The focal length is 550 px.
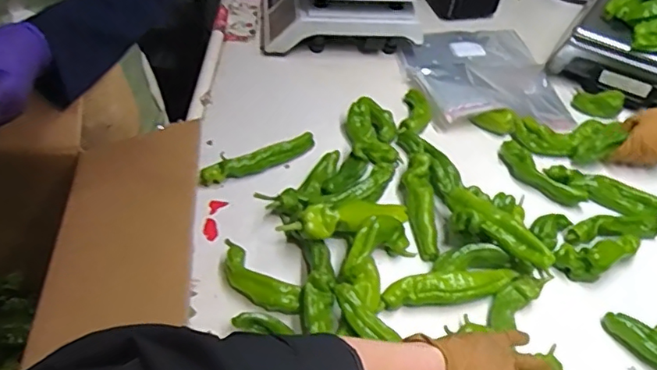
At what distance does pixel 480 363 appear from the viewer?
1.724ft

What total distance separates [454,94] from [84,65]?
62.4 centimetres

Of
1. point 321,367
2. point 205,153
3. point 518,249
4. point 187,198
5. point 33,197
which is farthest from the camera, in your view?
point 205,153

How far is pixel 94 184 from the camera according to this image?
56.3 centimetres

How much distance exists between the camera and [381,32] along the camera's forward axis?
1075mm

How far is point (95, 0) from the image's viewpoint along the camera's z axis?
2.071ft

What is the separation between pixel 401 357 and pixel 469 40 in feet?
2.918

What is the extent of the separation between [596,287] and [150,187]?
0.605 meters

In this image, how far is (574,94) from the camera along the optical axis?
106.5cm

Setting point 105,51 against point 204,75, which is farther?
point 204,75

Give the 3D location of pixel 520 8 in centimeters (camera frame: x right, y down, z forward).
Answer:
(43.1, -39.6, 127.1)

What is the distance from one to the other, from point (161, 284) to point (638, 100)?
901 millimetres

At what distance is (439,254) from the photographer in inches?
30.05

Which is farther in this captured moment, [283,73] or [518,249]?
[283,73]

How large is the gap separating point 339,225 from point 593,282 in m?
0.357

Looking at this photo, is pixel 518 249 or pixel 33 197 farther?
pixel 518 249

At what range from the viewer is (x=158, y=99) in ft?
2.821

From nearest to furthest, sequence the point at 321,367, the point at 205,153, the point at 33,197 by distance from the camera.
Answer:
the point at 321,367
the point at 33,197
the point at 205,153

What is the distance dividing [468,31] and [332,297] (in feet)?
2.443

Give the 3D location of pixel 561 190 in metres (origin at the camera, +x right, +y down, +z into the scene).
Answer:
(0.362, 0.010, 0.875)

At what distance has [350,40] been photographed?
1.093 m

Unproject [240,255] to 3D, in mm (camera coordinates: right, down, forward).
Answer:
(-116, 93, 723)

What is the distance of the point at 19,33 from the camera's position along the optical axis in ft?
1.774
